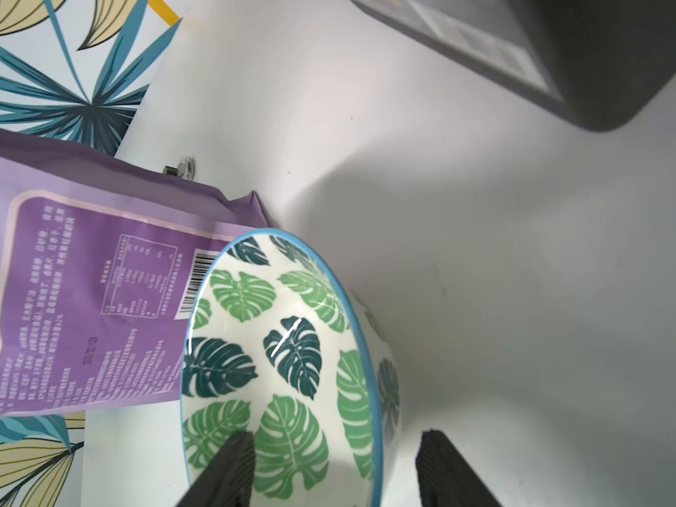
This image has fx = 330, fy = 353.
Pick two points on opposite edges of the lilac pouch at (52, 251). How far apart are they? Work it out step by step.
Real size ≈ 15.5 cm
Edge pixels: (15, 414), (77, 144)
Size in pixels = sqrt((77 - 15)^2 + (414 - 144)^2) = 277 px
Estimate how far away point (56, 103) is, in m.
0.487
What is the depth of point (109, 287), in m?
0.171
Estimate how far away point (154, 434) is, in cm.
33.1
